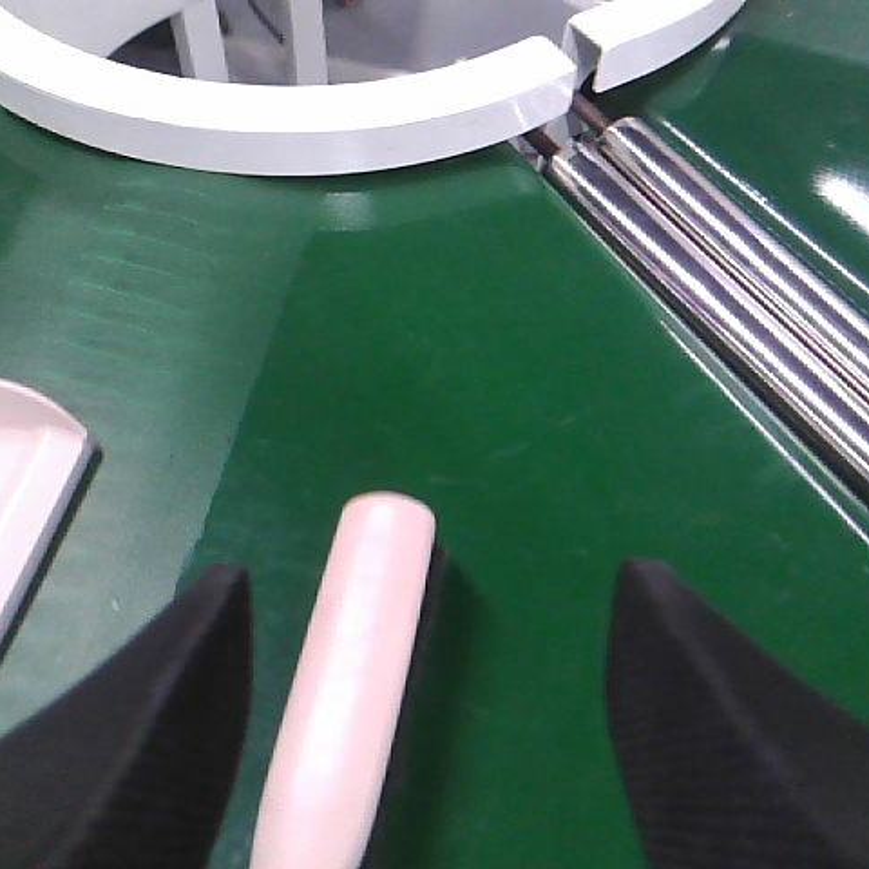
If you want to line up with the broom, is it a left or a right move?
left
What is the vertical displacement of the broom from the gripper axis in the tool frame in centimeters?
12.9 cm down
Work out how far the broom is from the camera's viewpoint. Measure in centimeters.
roughly 30.6 cm
